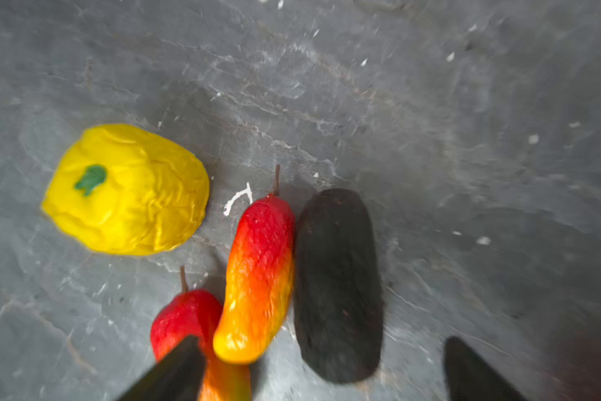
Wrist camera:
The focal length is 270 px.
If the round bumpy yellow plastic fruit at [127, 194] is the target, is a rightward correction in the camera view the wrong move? yes
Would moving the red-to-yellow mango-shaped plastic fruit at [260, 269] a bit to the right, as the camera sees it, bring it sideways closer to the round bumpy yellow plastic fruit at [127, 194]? no
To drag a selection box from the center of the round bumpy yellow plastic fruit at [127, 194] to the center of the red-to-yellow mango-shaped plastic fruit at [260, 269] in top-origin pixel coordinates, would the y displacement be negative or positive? positive
